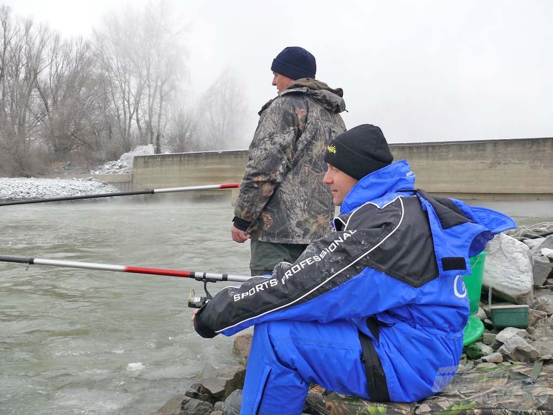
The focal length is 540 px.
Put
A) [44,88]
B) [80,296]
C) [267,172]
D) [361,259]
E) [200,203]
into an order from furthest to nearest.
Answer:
[44,88] > [200,203] > [80,296] > [267,172] > [361,259]

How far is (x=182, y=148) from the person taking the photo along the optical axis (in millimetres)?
44281

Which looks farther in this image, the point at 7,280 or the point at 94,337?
the point at 7,280

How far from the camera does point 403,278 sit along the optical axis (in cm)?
175

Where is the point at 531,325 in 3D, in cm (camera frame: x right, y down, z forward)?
(188, 87, 395)

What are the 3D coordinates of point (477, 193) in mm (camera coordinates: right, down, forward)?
(7817, -556, 20797)

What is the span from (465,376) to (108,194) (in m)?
3.03

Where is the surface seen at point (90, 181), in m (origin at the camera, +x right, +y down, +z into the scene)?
(-9.51, -1.31, 27.36)

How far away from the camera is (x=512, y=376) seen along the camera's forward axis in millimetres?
2109

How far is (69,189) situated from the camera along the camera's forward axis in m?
26.0

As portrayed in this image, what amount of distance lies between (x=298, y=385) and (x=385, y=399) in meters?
0.30

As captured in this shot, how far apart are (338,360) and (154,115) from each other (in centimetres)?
4397

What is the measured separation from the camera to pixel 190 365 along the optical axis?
3748 mm

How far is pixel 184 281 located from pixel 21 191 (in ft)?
70.5

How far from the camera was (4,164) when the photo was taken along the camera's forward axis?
33000 mm

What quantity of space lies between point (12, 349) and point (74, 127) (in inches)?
1476

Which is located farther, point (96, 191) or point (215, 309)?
point (96, 191)

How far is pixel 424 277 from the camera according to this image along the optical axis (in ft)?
5.80

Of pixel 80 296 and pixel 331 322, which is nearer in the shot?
pixel 331 322

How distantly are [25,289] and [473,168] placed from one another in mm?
18343

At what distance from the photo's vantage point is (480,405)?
6.08ft

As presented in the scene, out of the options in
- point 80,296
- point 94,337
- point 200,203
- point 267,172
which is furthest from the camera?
point 200,203

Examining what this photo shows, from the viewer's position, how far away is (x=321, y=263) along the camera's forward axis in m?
1.77
